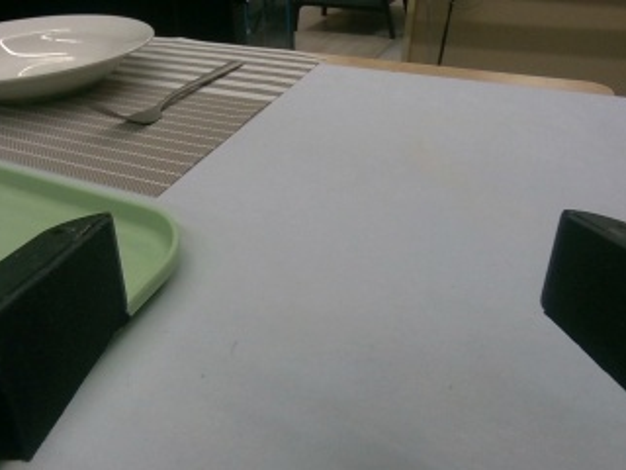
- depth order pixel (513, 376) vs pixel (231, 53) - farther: pixel (231, 53)
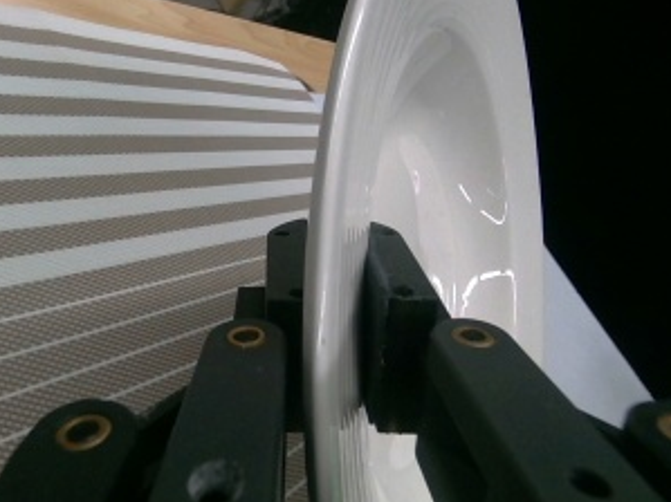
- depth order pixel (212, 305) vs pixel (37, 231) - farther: pixel (212, 305)
